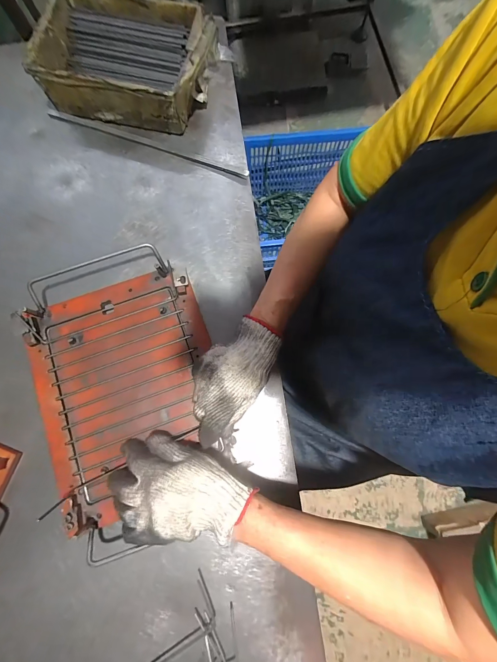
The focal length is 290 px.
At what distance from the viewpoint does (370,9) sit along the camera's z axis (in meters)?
1.323

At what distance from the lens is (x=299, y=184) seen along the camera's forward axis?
1188 mm

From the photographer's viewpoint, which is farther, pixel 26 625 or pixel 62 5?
pixel 62 5

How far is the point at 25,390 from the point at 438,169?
0.522 m

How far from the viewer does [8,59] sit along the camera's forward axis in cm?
56.7

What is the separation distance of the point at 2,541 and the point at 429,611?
1.585 feet

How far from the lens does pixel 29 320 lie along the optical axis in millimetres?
395

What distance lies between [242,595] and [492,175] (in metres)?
0.481

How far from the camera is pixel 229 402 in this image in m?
0.302

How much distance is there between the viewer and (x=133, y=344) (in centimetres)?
40.3

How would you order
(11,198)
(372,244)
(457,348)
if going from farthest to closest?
1. (11,198)
2. (372,244)
3. (457,348)

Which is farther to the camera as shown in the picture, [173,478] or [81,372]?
[81,372]

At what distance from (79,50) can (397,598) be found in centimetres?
85.7

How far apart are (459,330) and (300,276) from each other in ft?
0.587

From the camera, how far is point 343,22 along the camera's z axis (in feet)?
4.548

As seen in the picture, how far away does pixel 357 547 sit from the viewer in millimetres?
258

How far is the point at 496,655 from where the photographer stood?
0.648 ft

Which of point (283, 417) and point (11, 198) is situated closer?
point (283, 417)

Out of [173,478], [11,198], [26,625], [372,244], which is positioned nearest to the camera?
[372,244]

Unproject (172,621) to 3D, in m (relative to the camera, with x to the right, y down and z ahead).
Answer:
(-0.093, 0.354, 0.347)

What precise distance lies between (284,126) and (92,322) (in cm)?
138.0

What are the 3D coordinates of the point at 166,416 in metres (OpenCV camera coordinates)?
(-0.110, 0.115, 0.383)

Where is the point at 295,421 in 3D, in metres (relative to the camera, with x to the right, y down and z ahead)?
(0.080, 0.155, 0.487)
